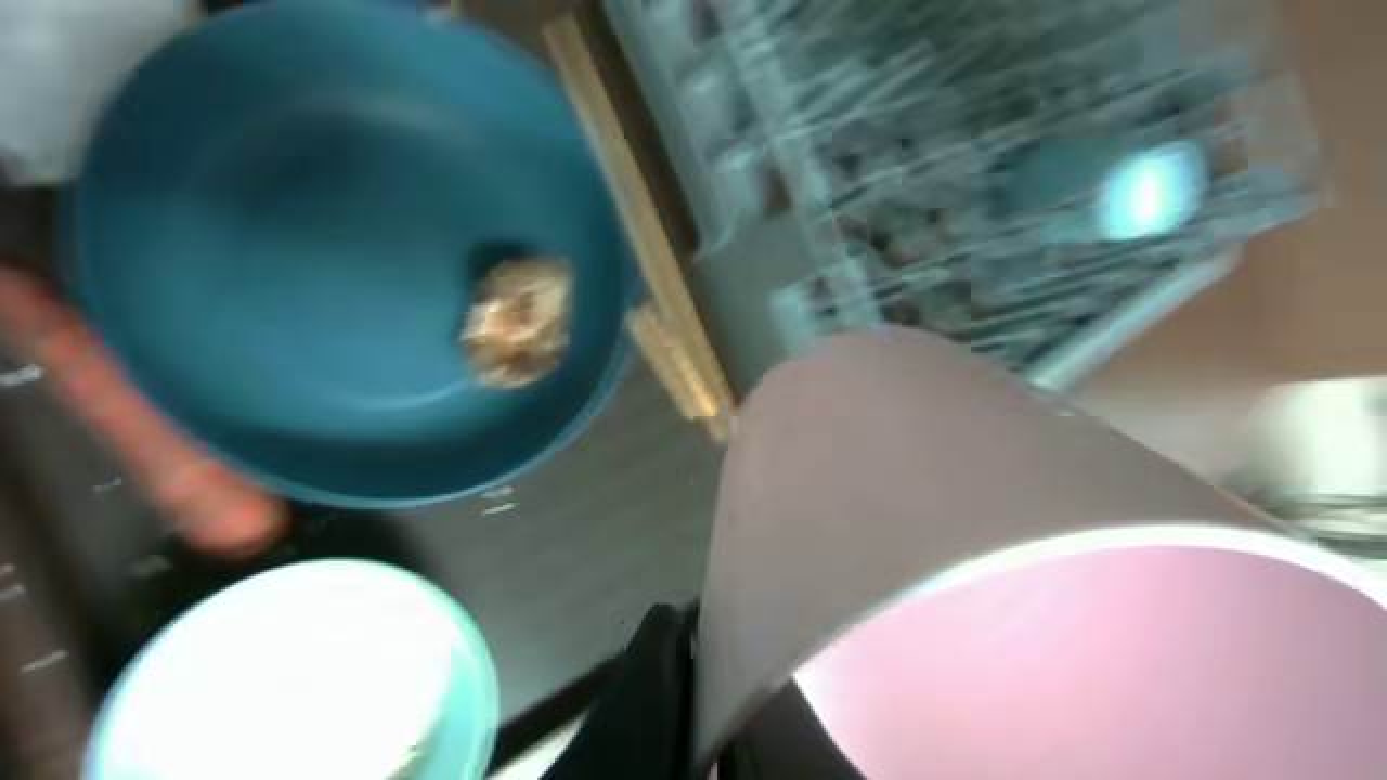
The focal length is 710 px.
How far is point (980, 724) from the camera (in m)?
0.11
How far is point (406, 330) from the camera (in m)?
0.31
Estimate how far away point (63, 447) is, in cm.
25.1
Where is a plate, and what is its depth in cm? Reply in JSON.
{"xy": [306, 217], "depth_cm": 29.7}
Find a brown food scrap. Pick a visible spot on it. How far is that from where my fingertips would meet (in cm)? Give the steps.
Where the fingertips would meet: at (691, 640), depth ~ 9.5 cm
Brown food scrap: at (516, 317), depth ~ 31.7 cm
Ahead = object depth - fingertip depth = 31.7 - 9.5 = 22.2 cm
Right of the fingertips ~ -8.1 cm
Down from the fingertips ~ -6.7 cm
Total distance = sqrt(ahead**2 + right**2 + down**2) = sqrt(22.2**2 + (-8.1)**2 + (-6.7)**2) = 24.6 cm
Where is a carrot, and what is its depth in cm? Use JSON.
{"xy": [131, 412], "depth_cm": 24.6}
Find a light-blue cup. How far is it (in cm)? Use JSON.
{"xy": [1149, 191], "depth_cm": 42.3}
